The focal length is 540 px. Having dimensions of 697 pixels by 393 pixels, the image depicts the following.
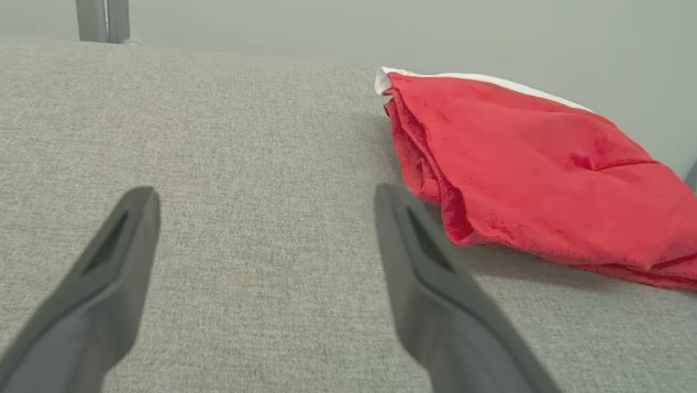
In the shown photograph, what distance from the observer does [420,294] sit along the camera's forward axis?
89 mm

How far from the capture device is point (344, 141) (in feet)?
1.149

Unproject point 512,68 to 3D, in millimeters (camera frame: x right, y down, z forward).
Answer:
(229, -182, 807)

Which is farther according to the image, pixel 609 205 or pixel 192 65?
pixel 192 65

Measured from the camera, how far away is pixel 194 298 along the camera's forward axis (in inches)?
8.95

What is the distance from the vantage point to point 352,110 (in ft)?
1.271

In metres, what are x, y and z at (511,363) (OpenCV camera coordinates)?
(0.021, 0.022, 0.077)

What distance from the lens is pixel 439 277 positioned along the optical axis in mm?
90

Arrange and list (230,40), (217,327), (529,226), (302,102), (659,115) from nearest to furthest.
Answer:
1. (217,327)
2. (529,226)
3. (302,102)
4. (230,40)
5. (659,115)

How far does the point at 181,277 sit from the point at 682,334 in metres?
0.239

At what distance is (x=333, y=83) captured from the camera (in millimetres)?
423

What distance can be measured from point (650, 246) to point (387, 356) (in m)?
0.149

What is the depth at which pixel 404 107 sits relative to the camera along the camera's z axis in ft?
1.051

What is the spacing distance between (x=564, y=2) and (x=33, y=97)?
0.690 meters

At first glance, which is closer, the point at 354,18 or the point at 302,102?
the point at 302,102

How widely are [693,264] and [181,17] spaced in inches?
23.33

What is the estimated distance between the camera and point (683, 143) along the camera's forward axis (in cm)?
97.1

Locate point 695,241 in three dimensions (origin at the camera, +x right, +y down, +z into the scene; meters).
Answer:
(0.171, 0.022, 0.305)

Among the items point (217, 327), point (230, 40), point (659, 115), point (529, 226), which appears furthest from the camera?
point (659, 115)

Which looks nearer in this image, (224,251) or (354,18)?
(224,251)

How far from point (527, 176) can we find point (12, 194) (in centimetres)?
26.0

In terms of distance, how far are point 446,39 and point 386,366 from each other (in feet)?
2.003

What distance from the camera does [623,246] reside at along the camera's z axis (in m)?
0.288
